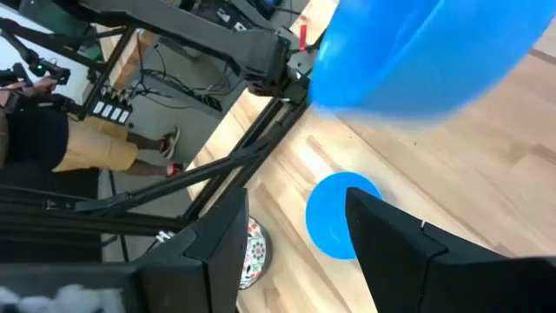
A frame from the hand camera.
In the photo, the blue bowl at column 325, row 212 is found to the right of the gripper.
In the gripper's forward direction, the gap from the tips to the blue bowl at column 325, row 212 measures 11.0 in.
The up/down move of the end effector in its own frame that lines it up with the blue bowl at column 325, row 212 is 7.0 in down.
